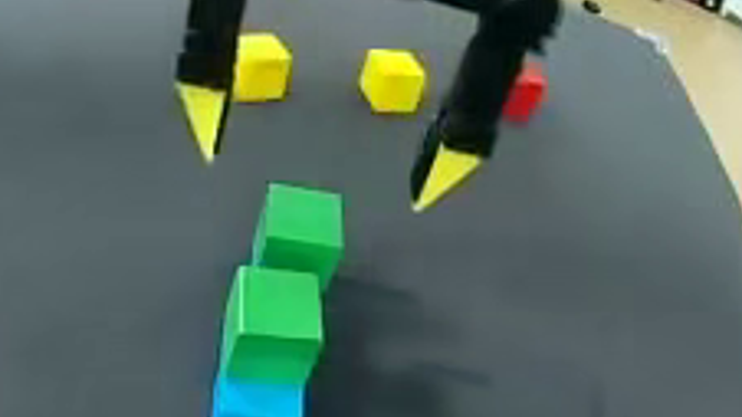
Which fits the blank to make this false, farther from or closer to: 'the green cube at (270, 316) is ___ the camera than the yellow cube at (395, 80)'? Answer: farther from
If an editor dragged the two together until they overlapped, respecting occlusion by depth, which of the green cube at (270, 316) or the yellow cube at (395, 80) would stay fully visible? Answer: the green cube
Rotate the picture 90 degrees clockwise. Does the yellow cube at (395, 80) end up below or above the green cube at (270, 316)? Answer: below
